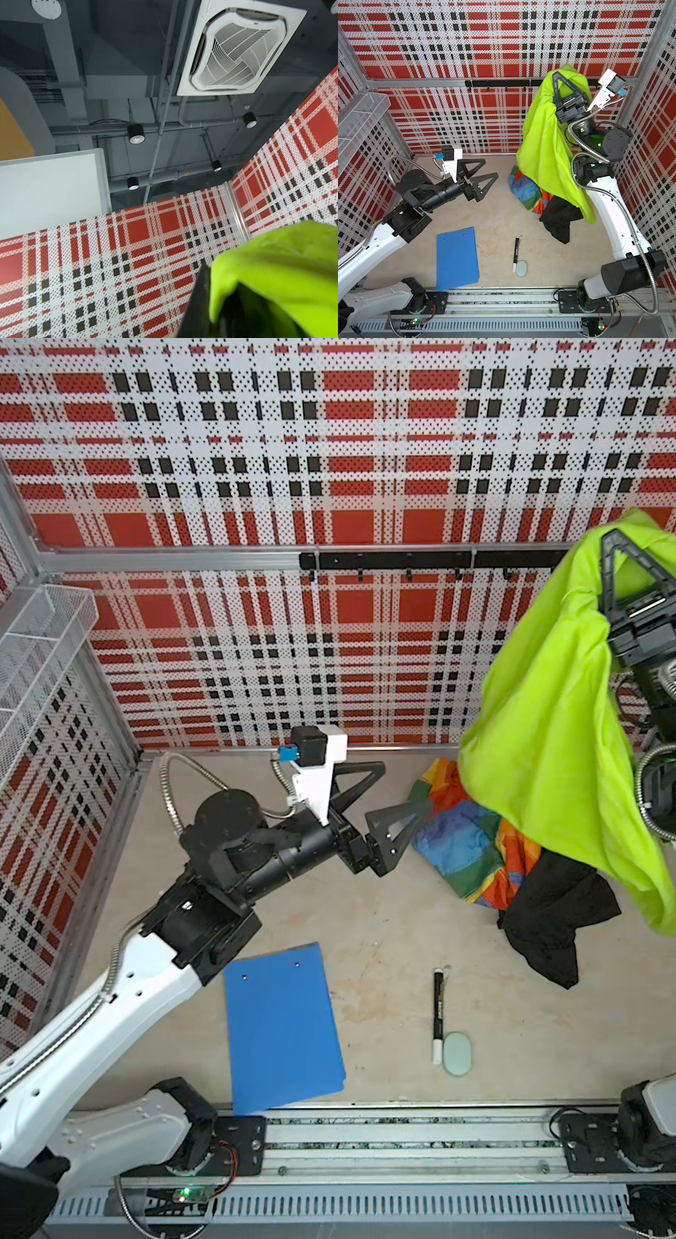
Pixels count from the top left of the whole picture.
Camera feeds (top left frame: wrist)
Input: Tell me how far into the scene the spot at pixel column 71, row 200 sits, measured from the camera. (Unit: cm)
Output: 93.3 cm
Input: Find the real distance, not the image one, between the spot at pixel column 71, row 200 and the spot at pixel column 25, row 129. (Unit: cm)
Output: 132.7 cm
Input: How far back from the lens is the spot at pixel column 33, row 192? (Unit: cm)
Output: 92.6 cm
Input: The spot at pixel column 33, row 192 to the spot at pixel column 274, row 165, how far? (Unit: cm)
Output: 85.4 cm
Input: Relative to the camera, is the spot at pixel column 47, row 24 farther off than the spot at pixel column 274, row 165? Write 1 for yes and 0 for no.
Output: 1
Input: In this picture, how far from the camera is the spot at pixel column 25, row 129? (Unit: cm)
Output: 196.9 cm
Input: For the spot at pixel column 225, row 189 and the spot at pixel column 170, row 264, whose distance to the camera is larger?
Output: the spot at pixel column 225, row 189
